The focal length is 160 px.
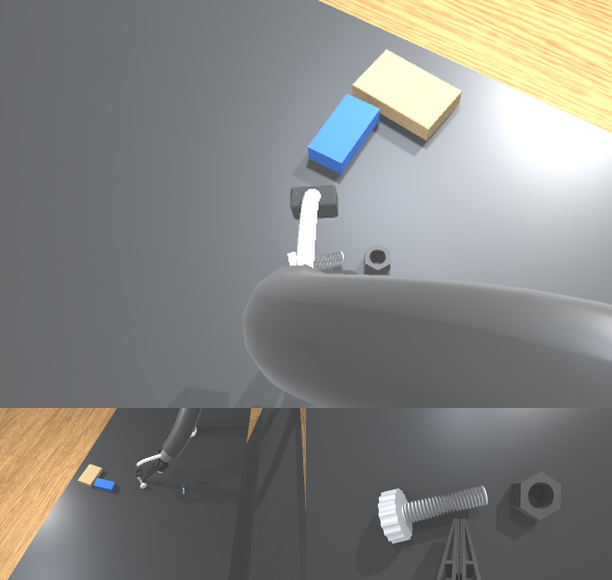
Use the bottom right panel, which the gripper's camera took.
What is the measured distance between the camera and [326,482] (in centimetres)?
9.8

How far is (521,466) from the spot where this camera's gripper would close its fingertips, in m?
0.059

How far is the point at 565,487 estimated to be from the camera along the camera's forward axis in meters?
0.112

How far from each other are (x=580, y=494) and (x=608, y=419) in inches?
2.29

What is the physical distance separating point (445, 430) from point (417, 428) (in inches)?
0.70

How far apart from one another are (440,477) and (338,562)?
0.083 meters

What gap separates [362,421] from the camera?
3.91 inches

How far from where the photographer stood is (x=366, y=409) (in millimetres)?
99

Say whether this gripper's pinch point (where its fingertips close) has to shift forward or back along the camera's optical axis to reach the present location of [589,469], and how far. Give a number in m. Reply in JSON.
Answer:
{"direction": "forward", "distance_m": 0.021}

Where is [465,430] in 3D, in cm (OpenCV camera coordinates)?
(0.5, -4.2, 10.5)

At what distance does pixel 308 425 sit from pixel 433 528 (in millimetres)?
99

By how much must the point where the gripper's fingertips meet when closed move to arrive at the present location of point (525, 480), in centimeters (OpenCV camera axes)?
(3.9, -2.6, 0.3)

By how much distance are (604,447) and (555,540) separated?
0.248 ft

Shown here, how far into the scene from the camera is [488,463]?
0.107 metres

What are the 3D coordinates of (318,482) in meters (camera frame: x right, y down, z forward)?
(-0.086, -0.007, 0.097)

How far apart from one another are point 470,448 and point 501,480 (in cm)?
3.0

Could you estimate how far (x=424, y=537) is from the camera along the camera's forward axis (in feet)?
0.339

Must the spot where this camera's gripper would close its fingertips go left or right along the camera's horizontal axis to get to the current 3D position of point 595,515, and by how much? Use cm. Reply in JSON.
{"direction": "right", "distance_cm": 9.8}

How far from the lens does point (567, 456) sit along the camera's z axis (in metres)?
0.112

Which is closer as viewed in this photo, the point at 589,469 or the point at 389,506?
the point at 389,506

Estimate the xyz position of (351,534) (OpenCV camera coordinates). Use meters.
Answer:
(-0.067, 0.025, 0.099)

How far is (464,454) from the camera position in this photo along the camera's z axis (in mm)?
105

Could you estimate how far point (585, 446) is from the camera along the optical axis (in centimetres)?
11.3
